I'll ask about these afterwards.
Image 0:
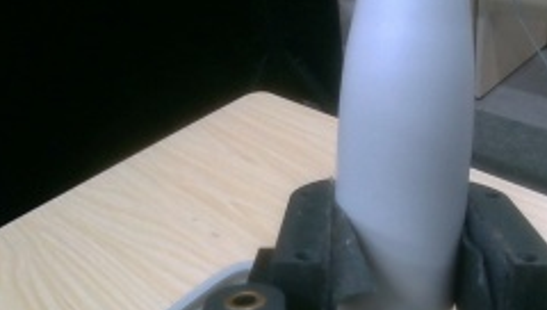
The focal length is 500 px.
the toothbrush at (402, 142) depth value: 81 mm
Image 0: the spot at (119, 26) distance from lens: 926 mm
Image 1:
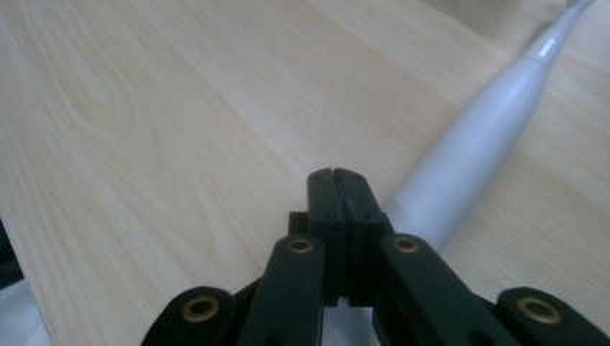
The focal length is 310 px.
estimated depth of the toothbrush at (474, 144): 133 mm
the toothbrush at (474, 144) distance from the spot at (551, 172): 38 mm
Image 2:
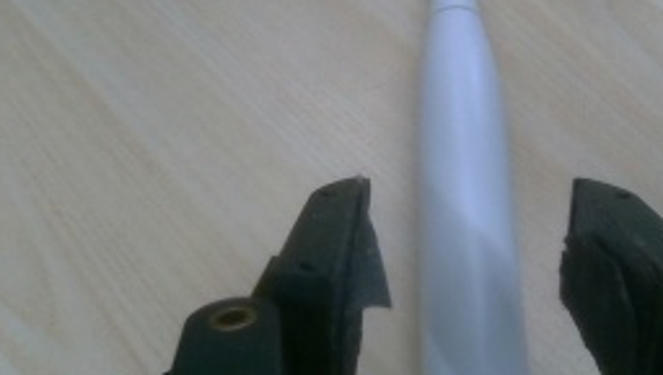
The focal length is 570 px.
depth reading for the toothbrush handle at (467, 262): 133 mm
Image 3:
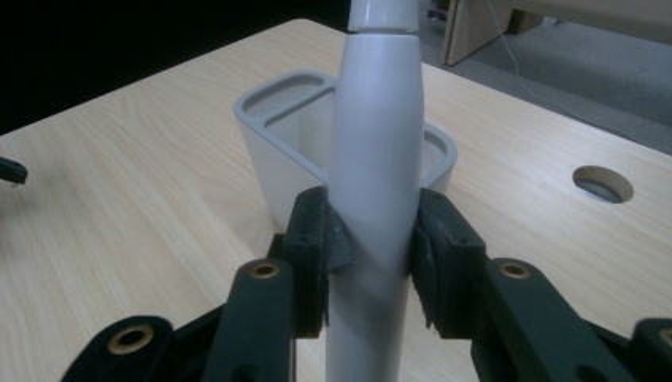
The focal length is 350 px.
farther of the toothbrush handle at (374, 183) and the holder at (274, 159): The holder
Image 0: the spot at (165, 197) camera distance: 502 mm
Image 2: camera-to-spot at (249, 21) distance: 190 mm
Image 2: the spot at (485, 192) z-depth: 140 mm
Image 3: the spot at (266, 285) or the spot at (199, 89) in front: The spot at (266, 285)
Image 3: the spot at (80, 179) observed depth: 364 mm
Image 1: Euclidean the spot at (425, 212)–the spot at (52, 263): 147 mm
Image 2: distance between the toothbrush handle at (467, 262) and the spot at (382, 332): 32 mm
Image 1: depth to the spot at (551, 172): 136 mm
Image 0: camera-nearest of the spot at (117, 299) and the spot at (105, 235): The spot at (117, 299)
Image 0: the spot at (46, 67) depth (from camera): 856 mm
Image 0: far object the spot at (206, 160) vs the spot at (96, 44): The spot at (96, 44)
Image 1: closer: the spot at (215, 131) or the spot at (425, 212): The spot at (425, 212)
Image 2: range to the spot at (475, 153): 144 mm
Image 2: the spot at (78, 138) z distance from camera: 184 mm
